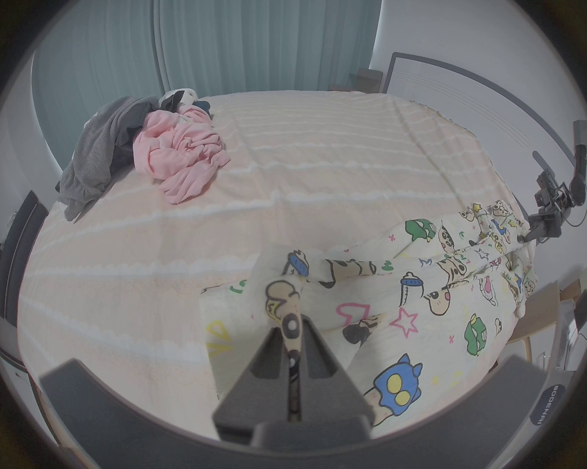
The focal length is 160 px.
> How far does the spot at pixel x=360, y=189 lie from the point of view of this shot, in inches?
8.4 in from the camera.
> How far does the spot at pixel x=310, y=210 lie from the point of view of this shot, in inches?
7.2 in from the camera.
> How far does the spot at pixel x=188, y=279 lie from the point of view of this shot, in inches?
5.1 in from the camera.
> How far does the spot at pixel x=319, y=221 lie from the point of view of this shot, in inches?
6.9 in from the camera.
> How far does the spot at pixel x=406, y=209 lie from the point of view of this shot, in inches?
7.7 in from the camera.
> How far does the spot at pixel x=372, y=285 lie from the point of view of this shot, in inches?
4.3 in from the camera.
